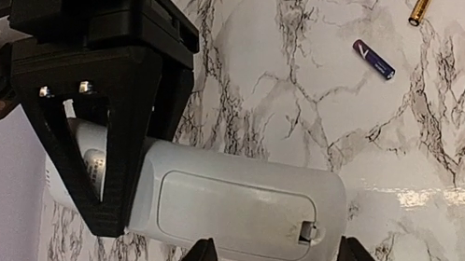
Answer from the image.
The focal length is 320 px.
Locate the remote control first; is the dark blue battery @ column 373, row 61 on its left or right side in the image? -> right
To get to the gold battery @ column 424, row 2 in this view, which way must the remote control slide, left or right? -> right
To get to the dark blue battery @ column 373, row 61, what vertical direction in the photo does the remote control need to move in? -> up
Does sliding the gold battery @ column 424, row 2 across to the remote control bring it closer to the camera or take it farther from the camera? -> closer
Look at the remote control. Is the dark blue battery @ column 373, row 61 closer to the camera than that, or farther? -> farther
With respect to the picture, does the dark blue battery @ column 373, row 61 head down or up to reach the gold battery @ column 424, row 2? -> up
